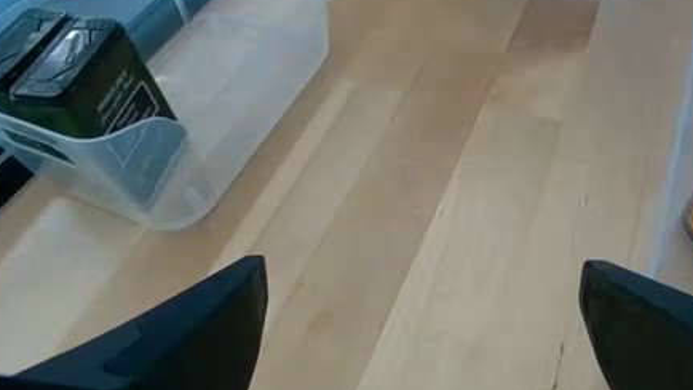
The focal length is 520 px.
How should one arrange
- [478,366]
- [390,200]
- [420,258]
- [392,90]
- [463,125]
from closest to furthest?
[478,366] < [420,258] < [390,200] < [463,125] < [392,90]

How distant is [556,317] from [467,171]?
9.0 centimetres

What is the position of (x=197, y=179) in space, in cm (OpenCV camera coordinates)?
(-7.7, -0.8, 26.9)

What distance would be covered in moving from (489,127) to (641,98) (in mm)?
90

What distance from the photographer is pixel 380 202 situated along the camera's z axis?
27.4 centimetres

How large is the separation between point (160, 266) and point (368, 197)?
11.4 cm

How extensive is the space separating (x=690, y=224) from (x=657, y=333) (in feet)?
0.60

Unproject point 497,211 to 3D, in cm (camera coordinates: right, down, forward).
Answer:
(7.7, 0.9, 26.0)

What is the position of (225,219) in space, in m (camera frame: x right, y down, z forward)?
(-0.065, 0.013, 0.282)

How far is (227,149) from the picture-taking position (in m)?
0.29

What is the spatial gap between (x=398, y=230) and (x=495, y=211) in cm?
5.0

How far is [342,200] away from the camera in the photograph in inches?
10.96

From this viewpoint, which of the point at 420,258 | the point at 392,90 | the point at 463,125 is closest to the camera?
the point at 420,258

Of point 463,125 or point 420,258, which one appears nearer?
point 420,258

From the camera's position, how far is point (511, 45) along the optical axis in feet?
1.10

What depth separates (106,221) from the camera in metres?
0.29

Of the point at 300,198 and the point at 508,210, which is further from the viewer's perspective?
the point at 300,198

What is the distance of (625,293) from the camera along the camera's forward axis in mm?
87

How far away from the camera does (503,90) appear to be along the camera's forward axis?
311 millimetres

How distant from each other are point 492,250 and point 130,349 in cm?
20.6

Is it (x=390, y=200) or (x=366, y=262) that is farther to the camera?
(x=390, y=200)

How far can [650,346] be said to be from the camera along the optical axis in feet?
0.26

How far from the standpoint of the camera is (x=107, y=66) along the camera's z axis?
253mm
